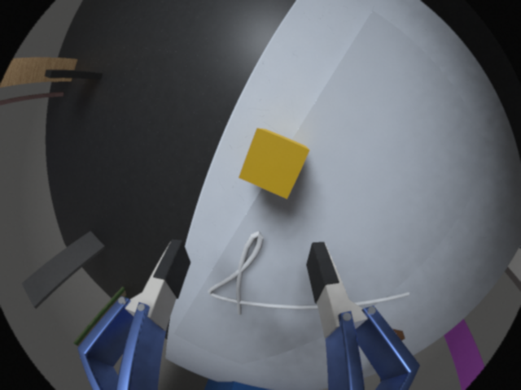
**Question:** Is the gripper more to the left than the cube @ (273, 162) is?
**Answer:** yes

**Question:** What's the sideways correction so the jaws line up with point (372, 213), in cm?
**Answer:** 10.7 to the right

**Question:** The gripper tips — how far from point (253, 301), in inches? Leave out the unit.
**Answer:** 4.8

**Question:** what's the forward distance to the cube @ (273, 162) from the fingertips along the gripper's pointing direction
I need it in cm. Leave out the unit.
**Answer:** 1.1

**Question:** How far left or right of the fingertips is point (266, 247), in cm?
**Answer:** 1.6 to the right

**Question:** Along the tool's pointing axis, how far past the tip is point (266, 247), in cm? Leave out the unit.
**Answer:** 3.3

